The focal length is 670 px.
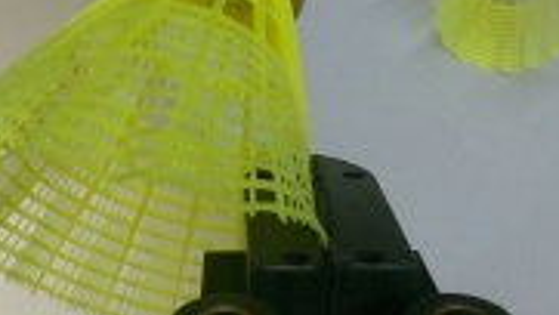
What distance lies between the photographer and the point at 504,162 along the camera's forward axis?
32.3 centimetres

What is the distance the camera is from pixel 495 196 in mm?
315

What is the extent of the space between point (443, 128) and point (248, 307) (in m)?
0.260

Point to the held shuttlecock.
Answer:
(128, 162)

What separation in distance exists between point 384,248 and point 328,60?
0.248 m

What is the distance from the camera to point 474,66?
34.1 centimetres

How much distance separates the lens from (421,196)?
1.015 ft

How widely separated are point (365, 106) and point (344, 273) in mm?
245

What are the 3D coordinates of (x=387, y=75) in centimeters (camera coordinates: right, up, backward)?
(5.1, 3.8, -33.1)

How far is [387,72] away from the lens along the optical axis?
0.332 metres

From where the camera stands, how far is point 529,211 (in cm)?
31.5

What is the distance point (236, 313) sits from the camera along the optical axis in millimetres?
78

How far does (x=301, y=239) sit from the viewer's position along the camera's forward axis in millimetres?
92

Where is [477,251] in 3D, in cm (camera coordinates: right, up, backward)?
(8.9, -4.3, -30.3)
